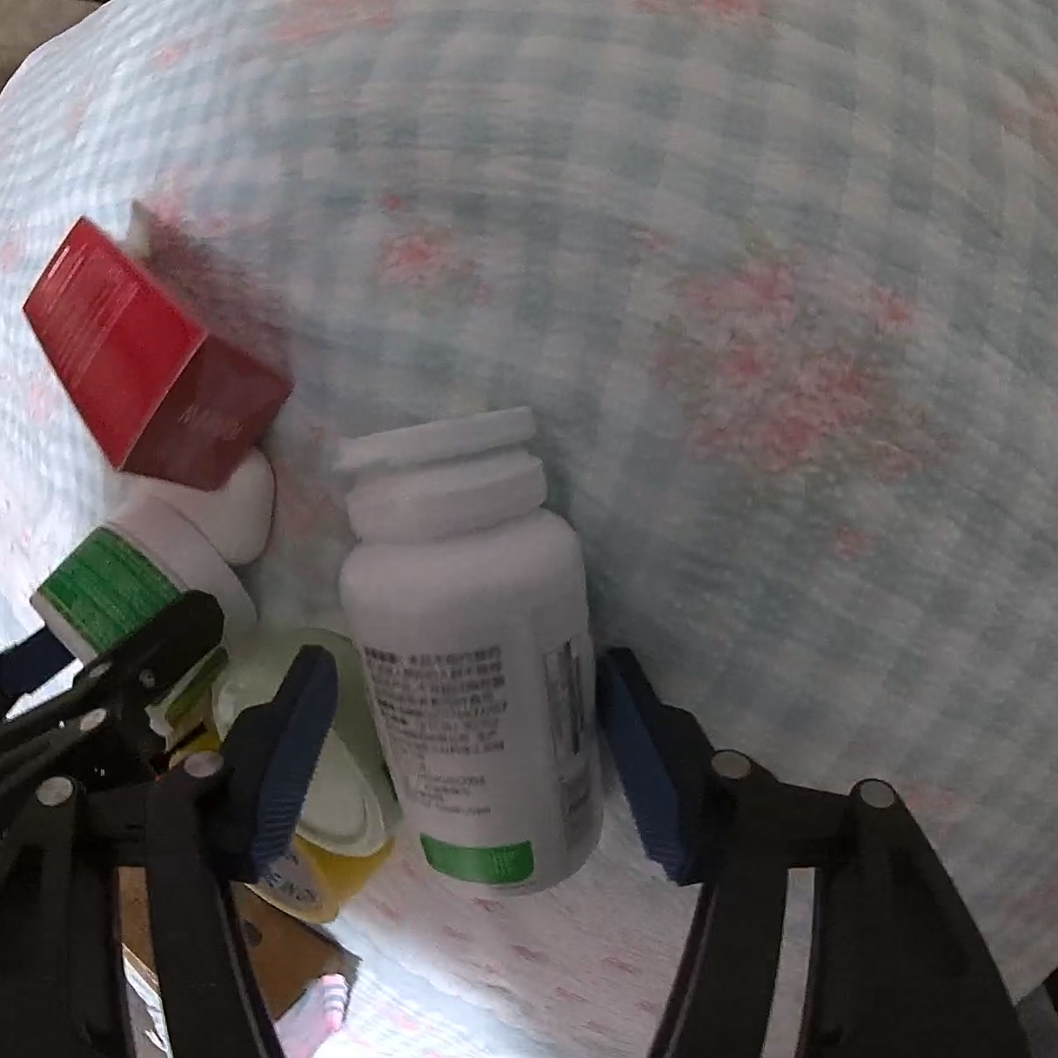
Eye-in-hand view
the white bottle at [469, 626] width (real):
0.043 meters
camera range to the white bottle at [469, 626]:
0.087 meters
